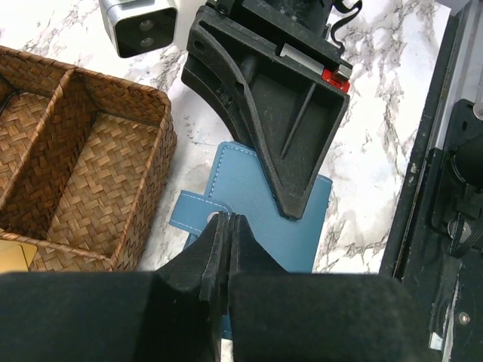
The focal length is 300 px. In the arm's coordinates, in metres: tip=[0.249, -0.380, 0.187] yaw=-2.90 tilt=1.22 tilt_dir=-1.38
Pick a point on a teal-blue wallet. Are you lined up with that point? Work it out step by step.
Teal-blue wallet: at (237, 186)
Where the gripper would land if lowered vertically: (215, 257)
Error right in the image ≈ 0.005 m
Error up in the image ≈ 0.023 m
Image right, in the arm's axes = (cos(yaw), sin(yaw)) = (cos(-2.90), sin(-2.90)) = (-0.971, -0.239)
Image up, in the arm's axes = (-sin(yaw), cos(yaw)) = (0.239, -0.971)
Move = error right · image right + error up · image up = 0.005 · (-0.971, -0.239) + 0.023 · (0.239, -0.971) = (0.001, -0.024) m
New position = tip + move = (0.249, -0.380) + (0.001, -0.024) = (0.250, -0.404) m
Distance to move = √(0.001² + (-0.024)²) = 0.024 m
Lined up (within 0.02 m)? 0.024 ≥ 0.02, so no
